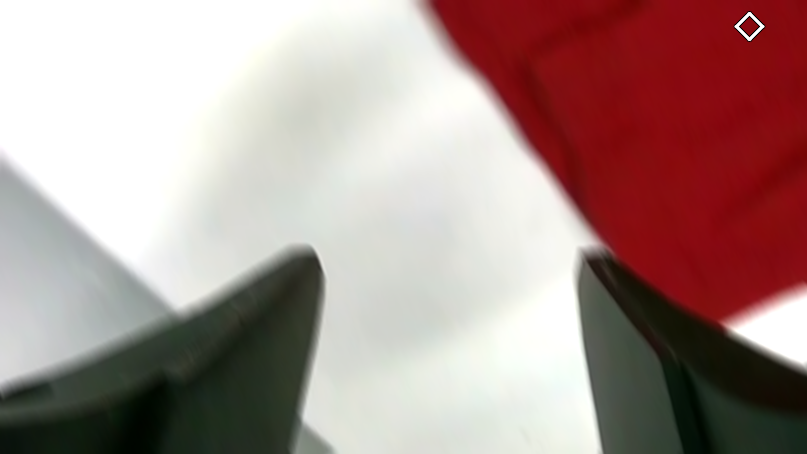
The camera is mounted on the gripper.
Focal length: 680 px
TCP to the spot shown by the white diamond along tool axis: 4 inches
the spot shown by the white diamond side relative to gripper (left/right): right
